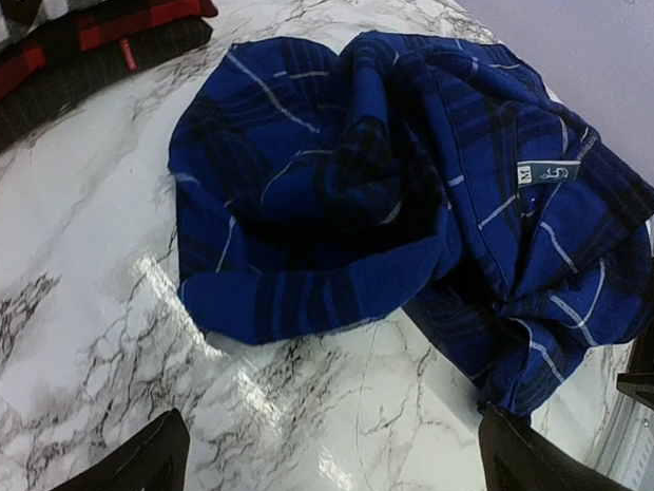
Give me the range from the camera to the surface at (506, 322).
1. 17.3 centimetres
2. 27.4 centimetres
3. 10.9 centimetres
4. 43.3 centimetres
1.

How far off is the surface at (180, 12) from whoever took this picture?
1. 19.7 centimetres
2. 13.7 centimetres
1.

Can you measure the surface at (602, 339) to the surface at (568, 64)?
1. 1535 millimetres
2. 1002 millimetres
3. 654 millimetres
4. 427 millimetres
4.

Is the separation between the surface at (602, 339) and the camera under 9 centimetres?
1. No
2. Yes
1.

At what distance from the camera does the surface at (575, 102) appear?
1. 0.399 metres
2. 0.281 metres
1.

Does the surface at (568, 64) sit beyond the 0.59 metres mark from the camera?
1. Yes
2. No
2.

